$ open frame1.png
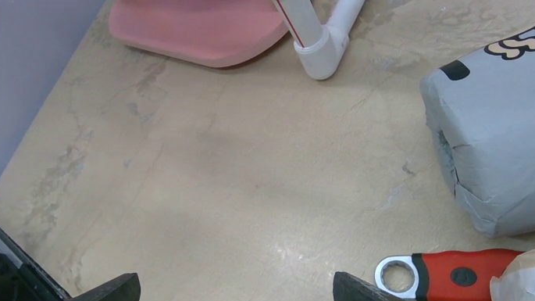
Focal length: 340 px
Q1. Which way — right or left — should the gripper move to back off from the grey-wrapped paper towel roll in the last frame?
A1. Left

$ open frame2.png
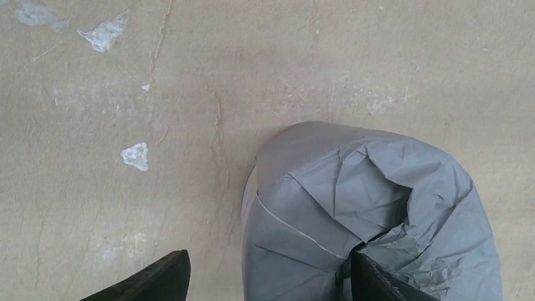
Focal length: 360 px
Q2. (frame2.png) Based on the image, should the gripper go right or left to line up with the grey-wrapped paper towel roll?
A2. Right

